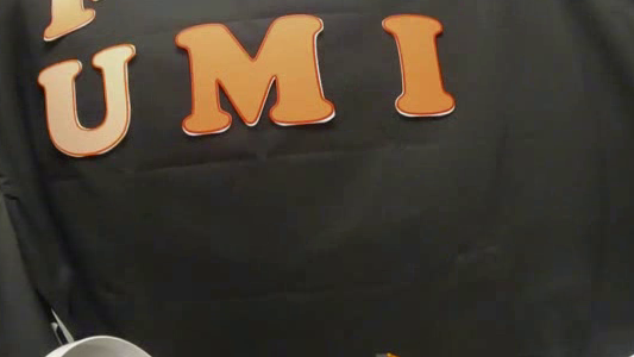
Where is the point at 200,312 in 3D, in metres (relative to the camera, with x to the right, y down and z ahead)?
(-0.336, 0.444, 1.035)

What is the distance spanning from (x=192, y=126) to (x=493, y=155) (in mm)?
812

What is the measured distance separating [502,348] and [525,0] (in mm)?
1292

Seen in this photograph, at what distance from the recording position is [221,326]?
103.8 centimetres

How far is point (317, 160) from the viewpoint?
98.8 cm

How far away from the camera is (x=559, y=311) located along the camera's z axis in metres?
0.991

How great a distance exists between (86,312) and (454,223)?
47.61 inches

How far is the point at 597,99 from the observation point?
98.6cm

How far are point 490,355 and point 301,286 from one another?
66.8cm

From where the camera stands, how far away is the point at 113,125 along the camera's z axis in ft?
3.230

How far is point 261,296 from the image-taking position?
3.344 feet

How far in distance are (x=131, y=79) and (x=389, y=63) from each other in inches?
28.01

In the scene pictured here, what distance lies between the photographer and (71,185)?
3.307 ft

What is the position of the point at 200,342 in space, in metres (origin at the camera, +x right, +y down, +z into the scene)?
(-0.349, 0.569, 1.051)

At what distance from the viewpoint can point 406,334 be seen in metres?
1.026

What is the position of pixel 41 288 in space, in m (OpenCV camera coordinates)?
(-0.883, 0.390, 0.976)

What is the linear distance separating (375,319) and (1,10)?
1.782 m

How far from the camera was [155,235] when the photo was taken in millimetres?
1010
